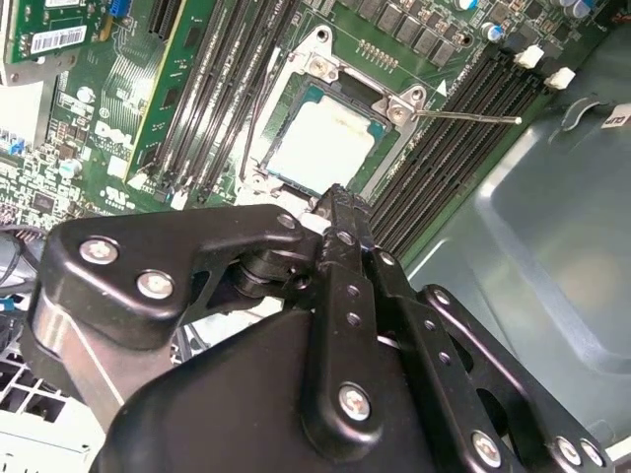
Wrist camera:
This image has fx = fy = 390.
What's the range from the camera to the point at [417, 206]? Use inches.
The depth of the point at [417, 206] is 9 inches.
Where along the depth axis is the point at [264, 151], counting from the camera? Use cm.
Along the camera's viewing axis, the point at [264, 151] is 21 centimetres out.
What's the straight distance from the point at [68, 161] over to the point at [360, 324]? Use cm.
The segment joining the point at [68, 161] and the point at [360, 324] has a length of 21 centimetres.
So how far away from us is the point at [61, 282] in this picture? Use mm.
In this image, the depth of the point at [61, 282] is roughly 64 millimetres.
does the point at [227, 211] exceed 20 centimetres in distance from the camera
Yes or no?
No
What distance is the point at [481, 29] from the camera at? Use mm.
The depth of the point at [481, 29] is 182 millimetres.
